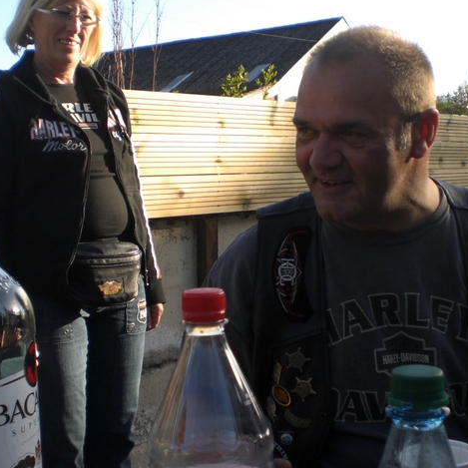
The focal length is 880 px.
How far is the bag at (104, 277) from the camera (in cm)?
209.0
